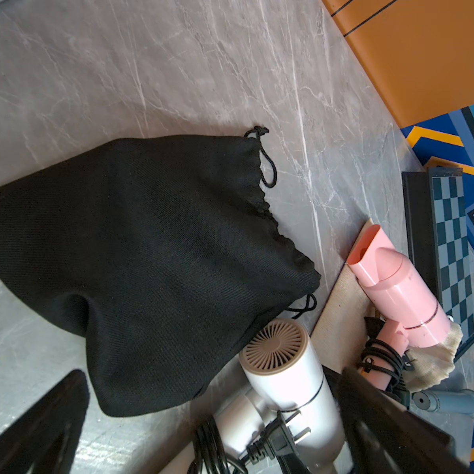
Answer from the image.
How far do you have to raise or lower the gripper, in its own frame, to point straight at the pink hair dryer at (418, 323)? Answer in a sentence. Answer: It's 6.3 inches down.
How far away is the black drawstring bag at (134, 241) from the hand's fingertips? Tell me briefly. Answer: 4.5 inches away.
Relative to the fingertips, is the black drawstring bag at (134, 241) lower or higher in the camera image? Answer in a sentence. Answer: The black drawstring bag at (134, 241) is higher in the camera image.
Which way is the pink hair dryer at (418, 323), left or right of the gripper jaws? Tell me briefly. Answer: Easy: right.
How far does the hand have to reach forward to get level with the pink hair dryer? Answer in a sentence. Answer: It's 7.5 inches.
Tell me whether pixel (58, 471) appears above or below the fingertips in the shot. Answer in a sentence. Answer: Pixel (58, 471) appears below the fingertips in the shot.
